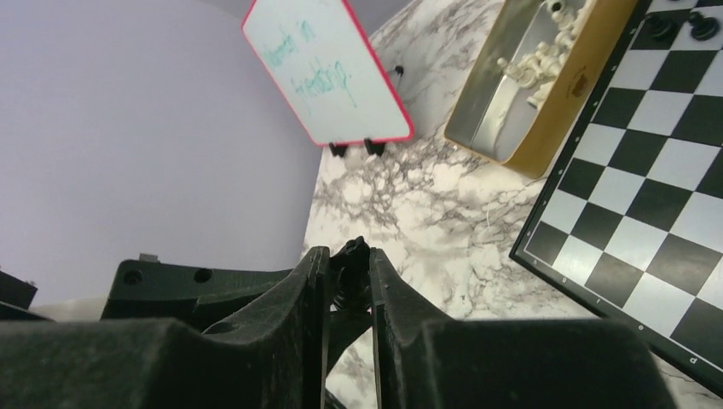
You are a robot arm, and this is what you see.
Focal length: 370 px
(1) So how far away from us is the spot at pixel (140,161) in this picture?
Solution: 75cm.
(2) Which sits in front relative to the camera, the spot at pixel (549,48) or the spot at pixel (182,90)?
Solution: The spot at pixel (549,48).
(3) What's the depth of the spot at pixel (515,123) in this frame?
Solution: 41cm.
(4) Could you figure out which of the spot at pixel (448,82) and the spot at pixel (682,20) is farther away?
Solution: The spot at pixel (448,82).
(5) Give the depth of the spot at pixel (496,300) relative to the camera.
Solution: 38cm.
